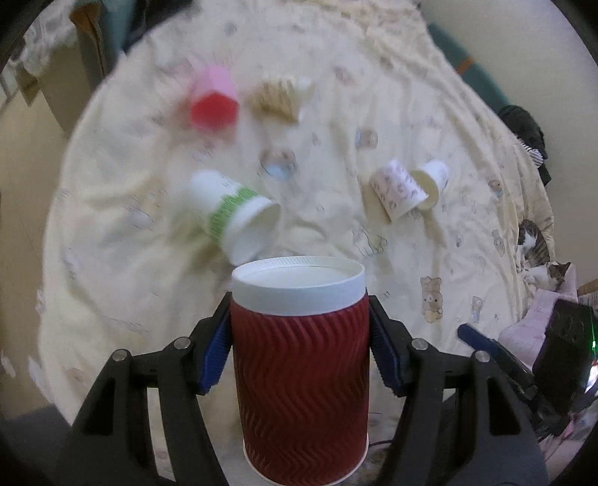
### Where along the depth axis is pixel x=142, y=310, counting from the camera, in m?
0.177 metres.

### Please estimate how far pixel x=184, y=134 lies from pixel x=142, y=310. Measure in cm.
21.5 centimetres.

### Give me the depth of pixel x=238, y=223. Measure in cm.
17.7 centimetres.

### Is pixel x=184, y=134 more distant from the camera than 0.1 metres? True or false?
True.

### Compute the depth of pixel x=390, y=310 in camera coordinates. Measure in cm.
27.6 centimetres.

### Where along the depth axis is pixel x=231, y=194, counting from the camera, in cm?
18.9 centimetres.

